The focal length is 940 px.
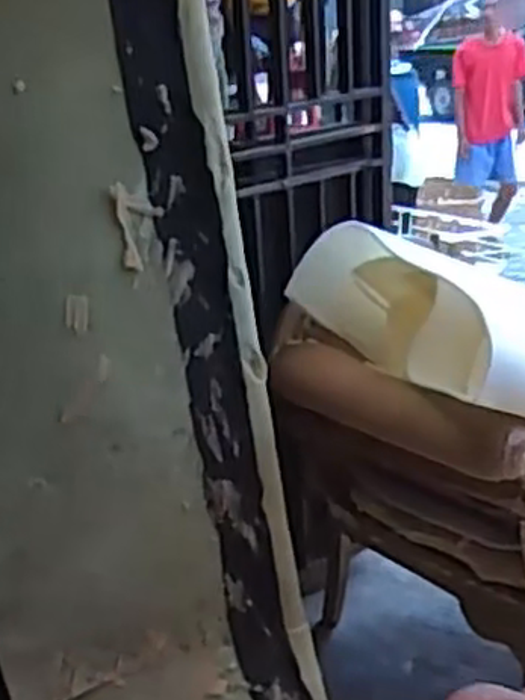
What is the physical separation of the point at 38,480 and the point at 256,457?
39.1cm

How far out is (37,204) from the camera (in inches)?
57.94

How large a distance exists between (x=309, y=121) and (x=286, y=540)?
0.936 metres

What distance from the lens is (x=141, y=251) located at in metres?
1.546

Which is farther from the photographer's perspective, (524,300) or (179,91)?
(524,300)

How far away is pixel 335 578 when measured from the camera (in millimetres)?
2247

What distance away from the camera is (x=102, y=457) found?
153.4cm

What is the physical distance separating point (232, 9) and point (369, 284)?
2.098 feet

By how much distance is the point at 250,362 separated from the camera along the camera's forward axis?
164.7 cm

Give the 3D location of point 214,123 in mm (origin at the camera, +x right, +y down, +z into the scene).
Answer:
(-85, -378, 1594)

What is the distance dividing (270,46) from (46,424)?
1.047 m

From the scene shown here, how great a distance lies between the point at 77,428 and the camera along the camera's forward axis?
151.1 centimetres

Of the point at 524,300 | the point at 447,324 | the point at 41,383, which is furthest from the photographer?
the point at 524,300

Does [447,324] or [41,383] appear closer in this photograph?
[41,383]

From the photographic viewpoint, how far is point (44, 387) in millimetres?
1479

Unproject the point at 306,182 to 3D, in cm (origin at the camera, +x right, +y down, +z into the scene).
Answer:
(8.9, -36.8, 212.7)

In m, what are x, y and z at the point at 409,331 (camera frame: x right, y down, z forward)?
(0.294, -0.034, 1.998)

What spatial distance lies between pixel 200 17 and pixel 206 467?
752mm

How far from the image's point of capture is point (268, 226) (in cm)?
206.8

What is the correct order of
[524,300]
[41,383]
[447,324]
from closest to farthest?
[41,383], [447,324], [524,300]

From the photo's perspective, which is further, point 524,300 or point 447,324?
point 524,300

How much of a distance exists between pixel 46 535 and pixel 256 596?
1.313ft

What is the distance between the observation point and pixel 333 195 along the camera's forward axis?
2.211 m
